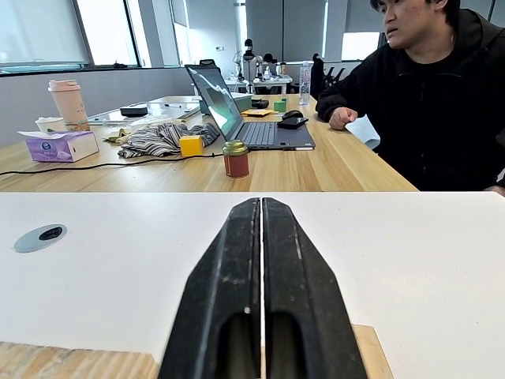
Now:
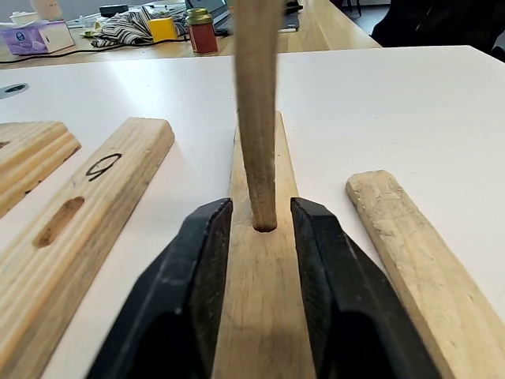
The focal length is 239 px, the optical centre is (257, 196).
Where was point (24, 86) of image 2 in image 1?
[61, 229]
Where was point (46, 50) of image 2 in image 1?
[70, 159]
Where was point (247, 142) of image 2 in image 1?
moved
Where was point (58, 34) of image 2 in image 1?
[85, 144]
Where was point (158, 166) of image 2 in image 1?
out of view
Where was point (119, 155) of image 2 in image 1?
out of view
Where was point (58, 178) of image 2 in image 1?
out of view
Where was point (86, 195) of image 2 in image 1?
out of view
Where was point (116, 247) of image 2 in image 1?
out of view
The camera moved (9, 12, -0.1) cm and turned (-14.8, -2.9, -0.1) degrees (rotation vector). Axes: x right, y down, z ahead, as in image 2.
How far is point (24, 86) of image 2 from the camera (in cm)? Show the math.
Same point in image 1: (61, 229)
Lens distortion: small
Without the rotation = (61, 229) rotated by (14.8, 2.9, 0.1) degrees = (81, 167)
Disparity in y = 167 − 86 = 81 px
Pixels from centre = 167 − 196 = -29 px
Depth = (focal length × move down − pixels from centre × move ahead) / disparity = (239 × 12 − (-29) × (-0.1)) / 81 = (2868 − 2.9) / 81 = 2865.1 / 81 = 35.4 cm
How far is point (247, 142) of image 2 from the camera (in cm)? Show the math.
Same point in image 1: it moved, so can't triangulate
Depth ≈ 7.2 cm
